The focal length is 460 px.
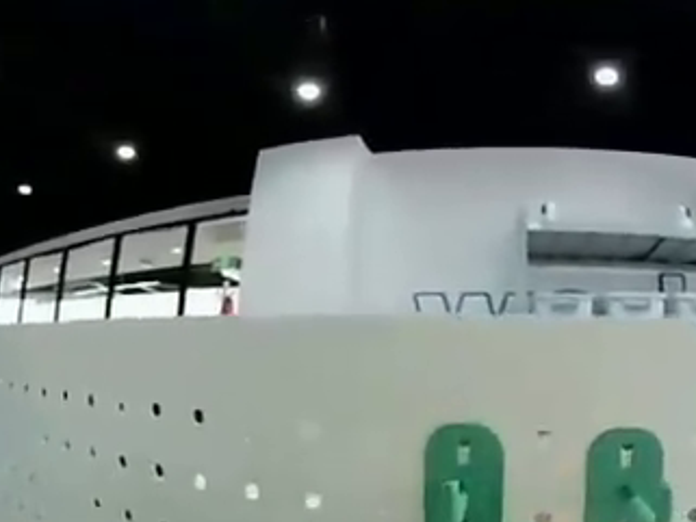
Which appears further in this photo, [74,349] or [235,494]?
[74,349]

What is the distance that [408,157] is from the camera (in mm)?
2945

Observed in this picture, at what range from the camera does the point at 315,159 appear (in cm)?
289.3

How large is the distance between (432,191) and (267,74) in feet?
4.541

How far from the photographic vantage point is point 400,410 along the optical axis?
0.461 feet

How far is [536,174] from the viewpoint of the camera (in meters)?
2.630

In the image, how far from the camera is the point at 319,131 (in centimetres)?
321.0

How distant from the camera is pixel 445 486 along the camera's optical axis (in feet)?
0.422

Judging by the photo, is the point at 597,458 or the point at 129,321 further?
the point at 129,321

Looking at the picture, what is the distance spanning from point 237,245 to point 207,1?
2.009m

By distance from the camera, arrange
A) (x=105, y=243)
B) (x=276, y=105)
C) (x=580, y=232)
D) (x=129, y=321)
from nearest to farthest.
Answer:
(x=129, y=321)
(x=580, y=232)
(x=276, y=105)
(x=105, y=243)

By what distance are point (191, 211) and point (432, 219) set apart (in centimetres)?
234.2

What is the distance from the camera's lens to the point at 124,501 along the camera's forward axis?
17.8 cm

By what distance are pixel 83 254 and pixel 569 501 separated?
5.406m

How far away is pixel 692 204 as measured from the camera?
7.340 ft

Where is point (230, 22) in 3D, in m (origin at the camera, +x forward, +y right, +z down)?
(2.506, -0.790, -1.478)

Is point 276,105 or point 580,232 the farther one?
point 276,105

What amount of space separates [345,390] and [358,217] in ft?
8.790

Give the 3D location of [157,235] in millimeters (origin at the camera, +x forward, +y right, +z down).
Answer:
(4181, -1855, -315)

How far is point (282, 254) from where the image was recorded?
2.767 m

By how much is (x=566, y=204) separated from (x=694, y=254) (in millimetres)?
823

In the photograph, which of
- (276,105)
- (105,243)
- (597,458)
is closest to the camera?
(597,458)

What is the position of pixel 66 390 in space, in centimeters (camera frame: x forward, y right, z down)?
(20.8, -15.7, 5.9)
